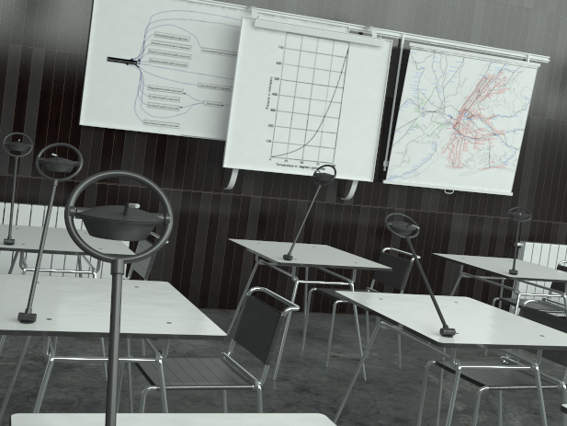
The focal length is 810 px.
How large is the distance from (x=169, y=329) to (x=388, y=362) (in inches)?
113

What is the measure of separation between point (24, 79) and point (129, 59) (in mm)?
726

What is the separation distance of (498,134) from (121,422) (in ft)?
18.1

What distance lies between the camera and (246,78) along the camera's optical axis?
5782 millimetres

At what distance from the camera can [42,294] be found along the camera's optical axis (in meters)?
2.86

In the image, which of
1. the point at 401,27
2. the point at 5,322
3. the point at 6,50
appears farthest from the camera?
the point at 401,27

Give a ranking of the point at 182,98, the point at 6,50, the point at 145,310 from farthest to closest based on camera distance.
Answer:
the point at 182,98, the point at 6,50, the point at 145,310

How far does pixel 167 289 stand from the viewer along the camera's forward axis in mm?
3232

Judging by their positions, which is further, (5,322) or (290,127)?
(290,127)

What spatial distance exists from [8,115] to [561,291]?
12.9 feet

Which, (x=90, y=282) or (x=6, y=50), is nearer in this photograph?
(x=90, y=282)

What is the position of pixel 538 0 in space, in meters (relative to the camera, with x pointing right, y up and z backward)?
(2.13, 1.77, -6.82)

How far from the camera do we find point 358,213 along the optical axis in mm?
6465

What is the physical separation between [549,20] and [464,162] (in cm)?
145

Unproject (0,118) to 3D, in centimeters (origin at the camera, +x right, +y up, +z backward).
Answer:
(-191, 64, -544)

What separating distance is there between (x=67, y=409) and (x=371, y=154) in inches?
130

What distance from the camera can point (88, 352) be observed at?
15.1 feet

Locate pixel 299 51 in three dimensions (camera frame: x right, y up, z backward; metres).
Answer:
(0.11, 1.17, -5.90)

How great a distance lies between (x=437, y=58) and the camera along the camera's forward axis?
6.37m

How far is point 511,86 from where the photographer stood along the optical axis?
6.64 m

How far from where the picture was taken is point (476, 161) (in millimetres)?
6676

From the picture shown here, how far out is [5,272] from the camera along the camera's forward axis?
551 centimetres

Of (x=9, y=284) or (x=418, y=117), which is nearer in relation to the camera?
(x=9, y=284)
